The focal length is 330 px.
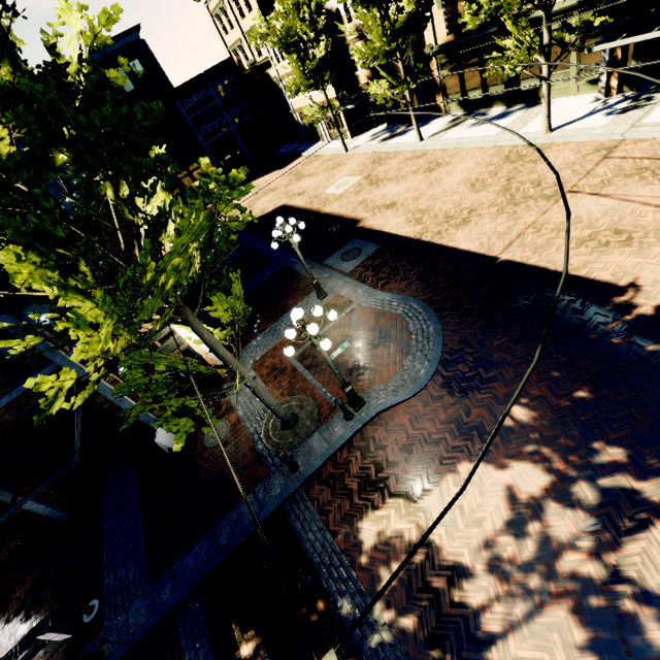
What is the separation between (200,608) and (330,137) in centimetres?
3455

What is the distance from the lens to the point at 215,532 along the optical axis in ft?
27.1

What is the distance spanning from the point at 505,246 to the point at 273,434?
988 cm

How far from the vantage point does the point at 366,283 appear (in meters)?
13.3

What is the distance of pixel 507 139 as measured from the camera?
16594 mm

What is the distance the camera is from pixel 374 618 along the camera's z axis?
19.5 feet

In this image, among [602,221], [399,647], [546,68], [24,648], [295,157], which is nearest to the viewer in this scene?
[399,647]

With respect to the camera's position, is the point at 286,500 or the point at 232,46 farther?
the point at 232,46

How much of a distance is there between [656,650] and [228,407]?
10.6 metres

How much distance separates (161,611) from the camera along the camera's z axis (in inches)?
294

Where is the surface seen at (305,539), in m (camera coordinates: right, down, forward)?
(-0.54, 4.70, 7.38)

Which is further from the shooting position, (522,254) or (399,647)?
(522,254)

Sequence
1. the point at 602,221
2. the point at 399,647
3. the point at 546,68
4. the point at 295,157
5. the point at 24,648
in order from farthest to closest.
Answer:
the point at 295,157
the point at 546,68
the point at 602,221
the point at 24,648
the point at 399,647

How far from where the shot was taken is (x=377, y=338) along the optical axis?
1075cm

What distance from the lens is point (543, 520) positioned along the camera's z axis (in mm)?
5934

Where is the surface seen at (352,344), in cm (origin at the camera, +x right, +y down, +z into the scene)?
(73, 50, 1093)

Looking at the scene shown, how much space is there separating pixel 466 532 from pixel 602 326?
5.91 meters

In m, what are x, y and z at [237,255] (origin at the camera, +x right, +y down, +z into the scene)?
(-5.86, -4.75, 20.95)

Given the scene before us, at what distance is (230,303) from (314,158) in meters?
26.4

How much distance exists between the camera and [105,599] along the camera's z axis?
27.0 ft

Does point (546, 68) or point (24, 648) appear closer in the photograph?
point (24, 648)

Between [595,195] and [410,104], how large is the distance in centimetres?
1355

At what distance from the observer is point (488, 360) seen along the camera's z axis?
8.65m
